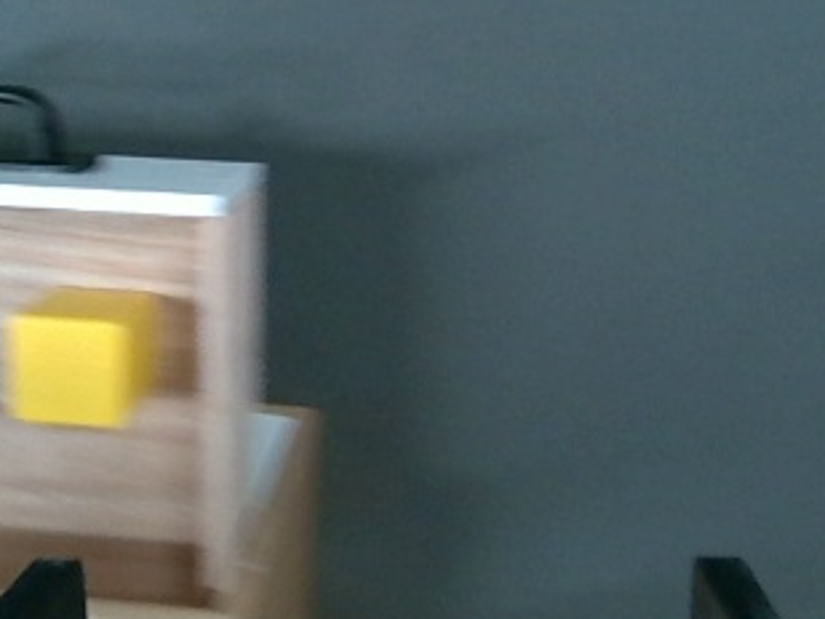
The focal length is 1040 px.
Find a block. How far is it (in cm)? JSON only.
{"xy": [84, 348], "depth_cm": 45.0}
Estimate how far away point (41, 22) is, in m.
0.565
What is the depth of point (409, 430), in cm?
63.4
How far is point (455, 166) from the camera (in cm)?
58.3
